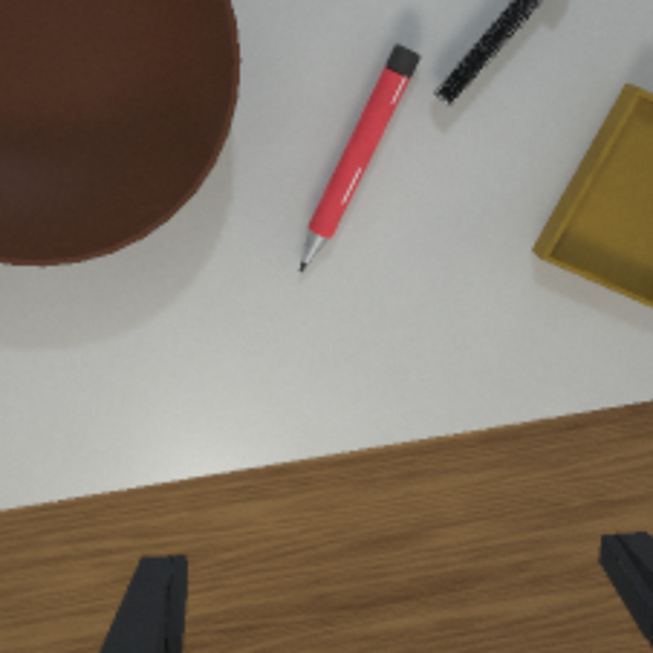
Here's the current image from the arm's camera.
the tray near (637, 203) z-depth ... 45 centimeters.
the bolt near (509, 21) camera depth ... 40 centimeters.
the bolt near (509, 21) distance from the marker near (359, 148) ... 9 centimeters.
